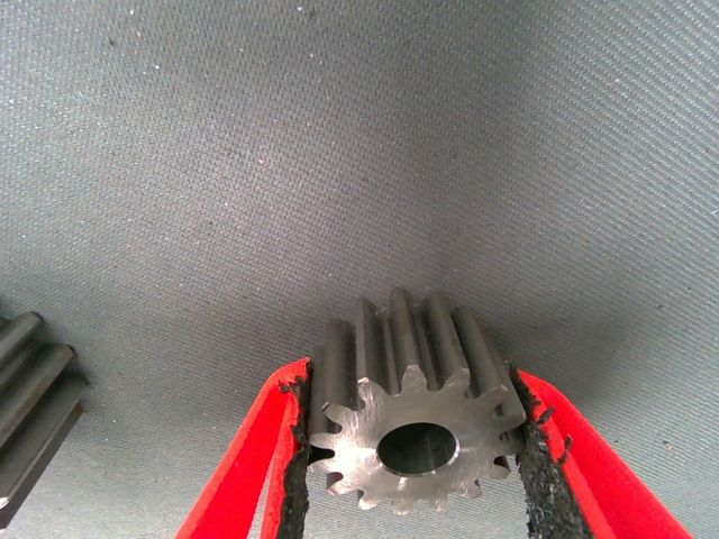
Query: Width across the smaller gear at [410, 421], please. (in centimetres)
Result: 4.0 cm.
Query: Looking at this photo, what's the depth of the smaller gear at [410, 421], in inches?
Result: 3.0 in.
